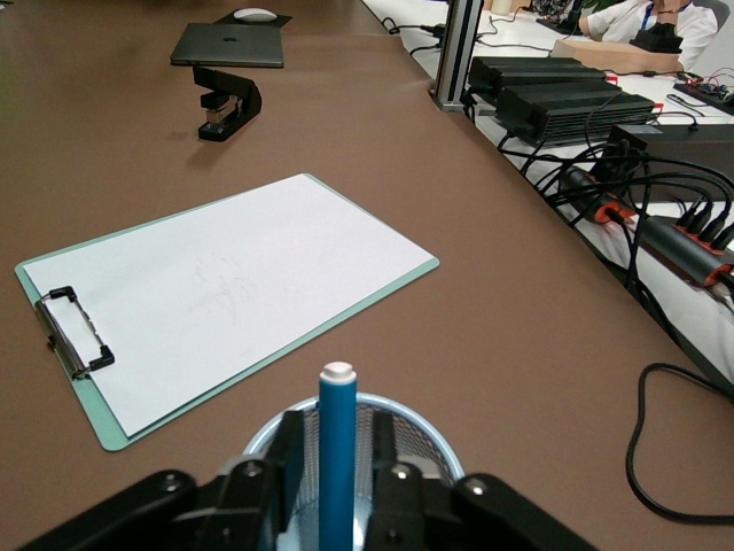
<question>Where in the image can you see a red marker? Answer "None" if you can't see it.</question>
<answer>None</answer>
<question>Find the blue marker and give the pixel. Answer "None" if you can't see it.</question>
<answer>(337, 402)</answer>
